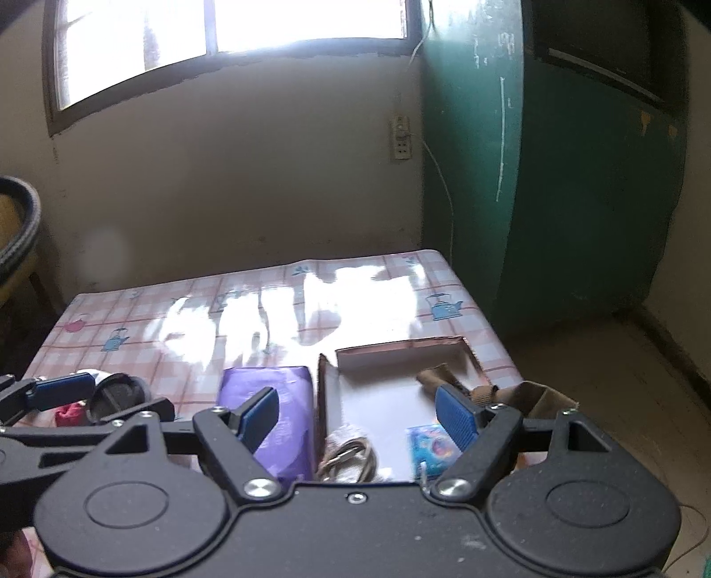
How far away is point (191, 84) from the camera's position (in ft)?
2.614

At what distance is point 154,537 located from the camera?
0.036 m

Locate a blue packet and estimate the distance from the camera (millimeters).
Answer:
(433,445), 270 millimeters

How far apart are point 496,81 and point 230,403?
30.60 inches

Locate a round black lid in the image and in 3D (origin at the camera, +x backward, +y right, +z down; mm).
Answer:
[116,394], at (-246, -231, 79)

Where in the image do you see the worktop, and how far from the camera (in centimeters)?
(249, 311), 52.8 centimeters

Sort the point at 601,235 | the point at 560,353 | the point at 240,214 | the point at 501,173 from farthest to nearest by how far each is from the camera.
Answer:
the point at 240,214 → the point at 560,353 → the point at 601,235 → the point at 501,173

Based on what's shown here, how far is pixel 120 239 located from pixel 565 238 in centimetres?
150.7

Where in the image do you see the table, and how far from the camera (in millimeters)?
[276, 311], 525 millimeters

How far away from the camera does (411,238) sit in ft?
4.324

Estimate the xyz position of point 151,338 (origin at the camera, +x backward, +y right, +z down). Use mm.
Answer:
(-483, -353, 45)

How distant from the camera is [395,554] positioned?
0.040 metres

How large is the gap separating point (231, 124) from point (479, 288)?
945 millimetres

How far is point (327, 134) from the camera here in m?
1.010

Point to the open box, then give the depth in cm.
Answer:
(400, 351), 41.1 cm

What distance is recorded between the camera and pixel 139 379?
0.270 m

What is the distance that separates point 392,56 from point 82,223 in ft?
4.364

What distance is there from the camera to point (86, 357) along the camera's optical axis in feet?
1.458

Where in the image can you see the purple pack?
[285, 414]

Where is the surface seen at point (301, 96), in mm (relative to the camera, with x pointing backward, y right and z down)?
(-914, -189, -711)

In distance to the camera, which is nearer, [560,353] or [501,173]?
[501,173]

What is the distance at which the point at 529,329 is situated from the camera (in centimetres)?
88.5

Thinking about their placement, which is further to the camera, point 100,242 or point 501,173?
point 100,242
